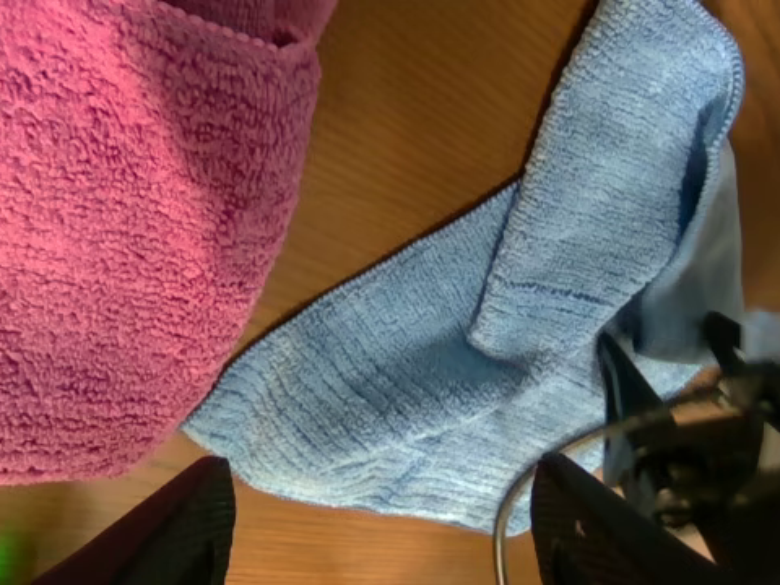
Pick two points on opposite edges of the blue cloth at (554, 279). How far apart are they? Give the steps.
Real size: about 29.0 cm
Opposite edges: (325, 504), (739, 99)
Apparent size = sqrt((739 - 325)^2 + (504 - 99)^2) = 579 px
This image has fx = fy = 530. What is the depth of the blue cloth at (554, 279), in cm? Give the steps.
Depth = focal length * real size / apparent size = 530 * 29.0 / 579 = 26.5 cm
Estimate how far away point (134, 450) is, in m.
0.154
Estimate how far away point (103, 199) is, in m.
0.116
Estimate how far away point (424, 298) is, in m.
0.247
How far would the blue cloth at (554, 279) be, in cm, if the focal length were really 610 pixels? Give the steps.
Depth = focal length * real size / apparent size = 610 * 29.0 / 579 = 30.6 cm
